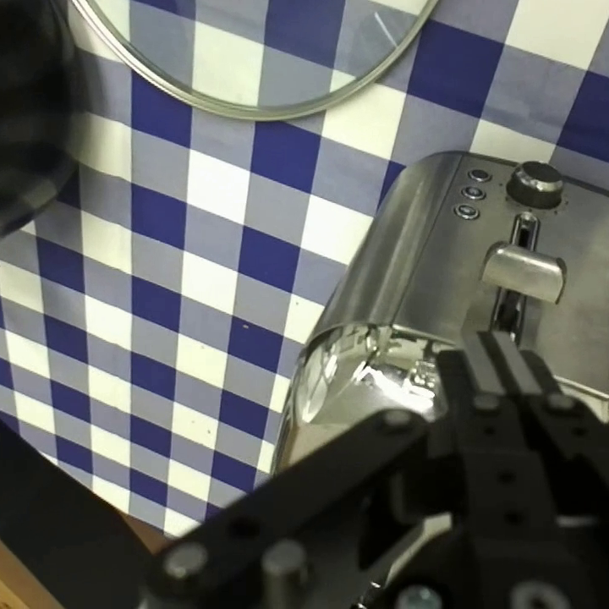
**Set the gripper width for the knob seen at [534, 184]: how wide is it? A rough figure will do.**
1 inch.

